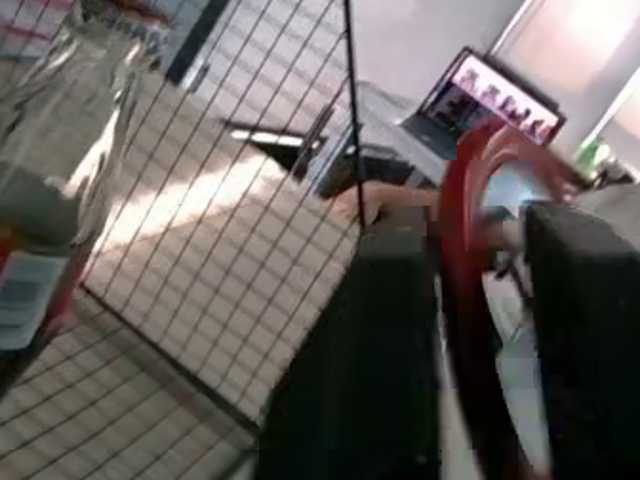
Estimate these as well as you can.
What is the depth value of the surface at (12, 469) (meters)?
Depth: 0.285 meters.
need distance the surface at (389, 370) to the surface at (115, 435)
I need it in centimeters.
Looks like 28.2 centimeters.
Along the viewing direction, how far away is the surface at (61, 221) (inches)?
Close to 8.8 inches.
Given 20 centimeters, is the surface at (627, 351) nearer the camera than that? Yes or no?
yes
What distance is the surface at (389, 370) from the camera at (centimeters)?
6.6 centimeters from the camera.
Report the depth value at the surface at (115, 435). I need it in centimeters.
Around 32.5 centimeters.
